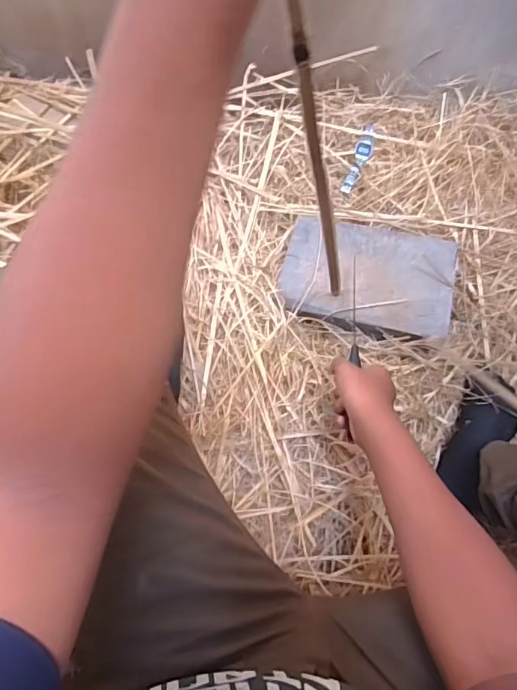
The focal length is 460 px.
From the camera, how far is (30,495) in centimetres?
18.0

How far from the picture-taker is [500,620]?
0.333 meters

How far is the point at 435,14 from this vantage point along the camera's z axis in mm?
773

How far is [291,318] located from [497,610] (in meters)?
0.475

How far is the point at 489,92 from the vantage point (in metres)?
0.846

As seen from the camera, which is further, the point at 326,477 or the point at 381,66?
the point at 381,66

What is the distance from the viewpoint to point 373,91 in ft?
2.972

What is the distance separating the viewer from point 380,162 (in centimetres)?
84.4

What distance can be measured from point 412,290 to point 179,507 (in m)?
0.523

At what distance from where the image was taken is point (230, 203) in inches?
34.41

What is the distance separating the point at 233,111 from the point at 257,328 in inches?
19.97

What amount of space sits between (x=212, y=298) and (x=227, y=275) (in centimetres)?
4.9

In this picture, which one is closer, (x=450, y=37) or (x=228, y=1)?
(x=228, y=1)

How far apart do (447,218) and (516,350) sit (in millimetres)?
256

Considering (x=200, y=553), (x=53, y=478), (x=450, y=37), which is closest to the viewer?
(x=53, y=478)

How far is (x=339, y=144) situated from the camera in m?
0.876

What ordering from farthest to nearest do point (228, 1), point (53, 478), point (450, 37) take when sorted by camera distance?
1. point (450, 37)
2. point (53, 478)
3. point (228, 1)

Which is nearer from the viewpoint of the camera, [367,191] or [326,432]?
[326,432]

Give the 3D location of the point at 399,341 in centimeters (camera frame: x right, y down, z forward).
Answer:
(22.0, -0.9, 72.9)

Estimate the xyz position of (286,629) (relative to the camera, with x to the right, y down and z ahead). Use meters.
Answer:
(0.022, 0.230, 0.399)

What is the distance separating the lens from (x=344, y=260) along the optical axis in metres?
0.769

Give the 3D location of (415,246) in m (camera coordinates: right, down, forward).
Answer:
(0.259, -0.165, 0.755)

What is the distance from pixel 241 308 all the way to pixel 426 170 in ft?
1.398
